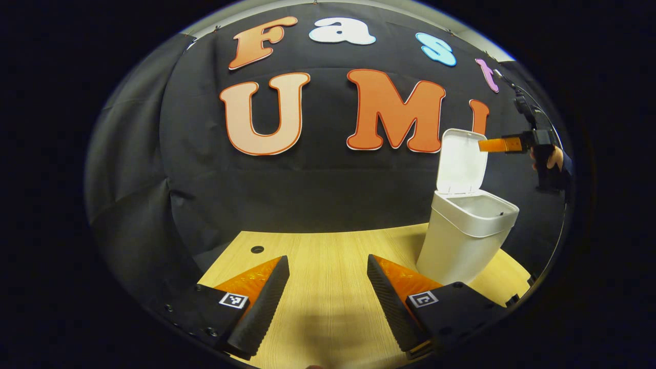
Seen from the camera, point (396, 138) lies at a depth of 47.8 cm.
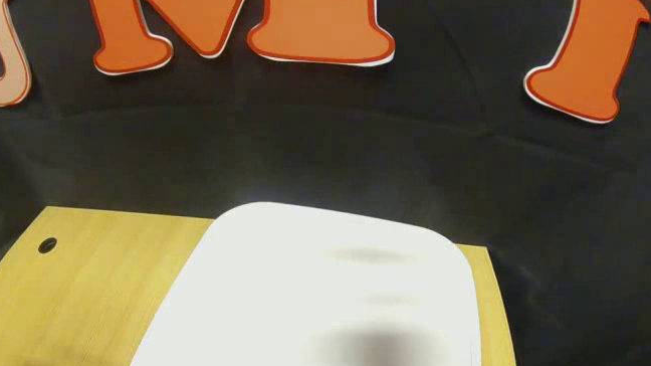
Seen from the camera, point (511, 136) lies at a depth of 34.9 cm.
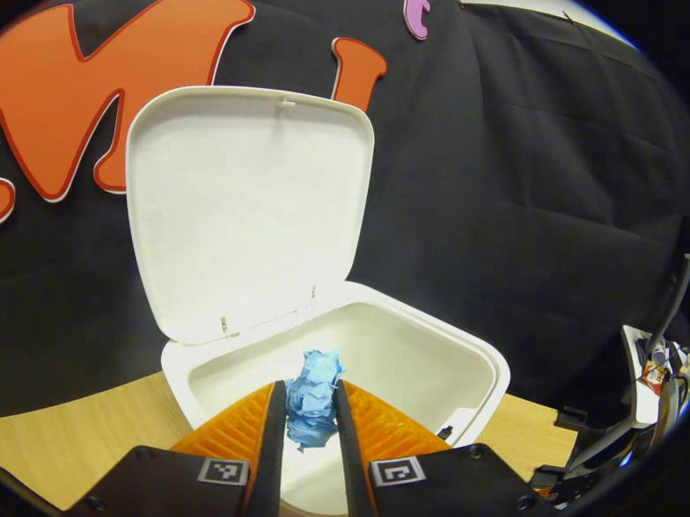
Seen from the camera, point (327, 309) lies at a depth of 28.2 cm.
